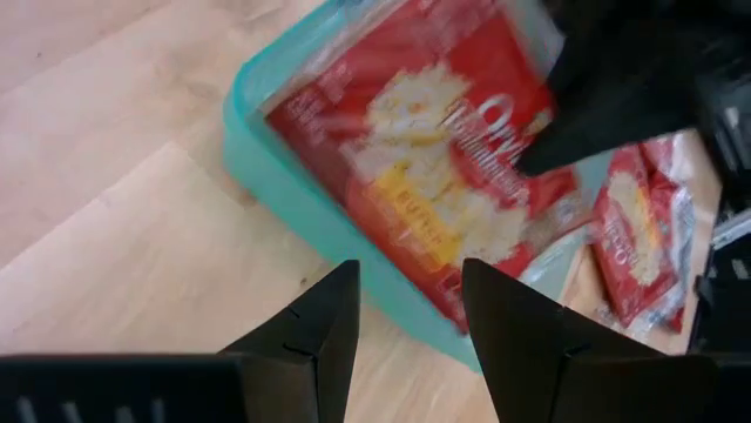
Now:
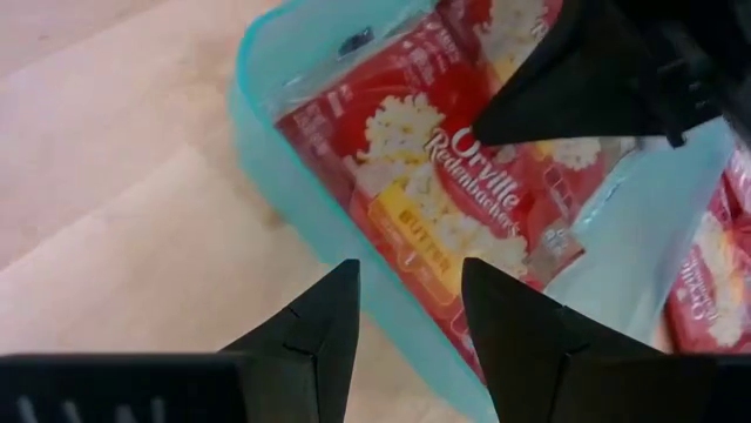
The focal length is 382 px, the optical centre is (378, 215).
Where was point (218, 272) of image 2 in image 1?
[202, 244]
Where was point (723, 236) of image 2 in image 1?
[639, 192]
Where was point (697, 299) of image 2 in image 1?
[620, 247]
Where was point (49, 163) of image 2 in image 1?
[51, 162]
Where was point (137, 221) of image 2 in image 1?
[130, 206]
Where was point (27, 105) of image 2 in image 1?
[27, 113]
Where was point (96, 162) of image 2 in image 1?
[90, 159]
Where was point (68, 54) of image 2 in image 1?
[57, 69]
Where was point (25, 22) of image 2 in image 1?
[17, 44]
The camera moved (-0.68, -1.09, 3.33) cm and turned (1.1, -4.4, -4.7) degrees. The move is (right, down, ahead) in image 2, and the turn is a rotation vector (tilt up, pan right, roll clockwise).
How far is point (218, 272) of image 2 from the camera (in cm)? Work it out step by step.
Same point in image 1: (202, 244)
Lens distortion: small
With the camera's turn undone = (202, 244) rotated by (-1.1, 4.4, 4.7) degrees = (234, 237)
Parallax in y = 237 - 272 = -35 px
Pixels from centre = 237 - 215 = 22 px
Depth = (focal length * move down - pixels from centre * move ahead) / parallax = (382 * (-1.09) - 22 * 3.33) / (-35) = (-416.38 - 73.26) / (-35) = -489.64 / (-35) = 14.0 cm
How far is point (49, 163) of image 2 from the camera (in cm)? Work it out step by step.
Same point in image 1: (51, 162)
Lens distortion: small
With the camera's turn undone = (51, 162) rotated by (-1.1, 4.4, 4.7) degrees = (104, 149)
Parallax in x = 104 - 49 = 55 px
Pixels from centre = 104 - 378 = -274 px
Depth = (focal length * move right - pixels from centre * move ahead) / parallax = (382 * (-0.68) - (-274) * 3.33) / 55 = (-259.76 - (-912.42)) / 55 = 652.66 / 55 = 11.9 cm
